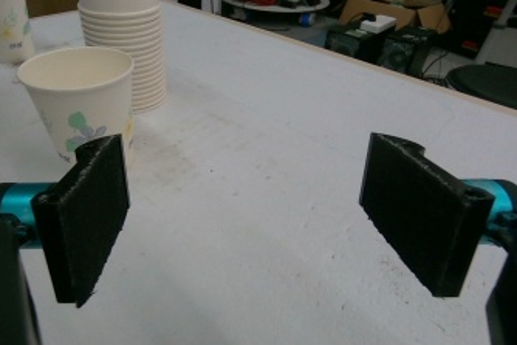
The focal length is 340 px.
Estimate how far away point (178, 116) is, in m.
0.331
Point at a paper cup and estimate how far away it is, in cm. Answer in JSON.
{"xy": [75, 79], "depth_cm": 25.9}
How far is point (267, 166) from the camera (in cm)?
27.5
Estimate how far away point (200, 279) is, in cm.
19.3
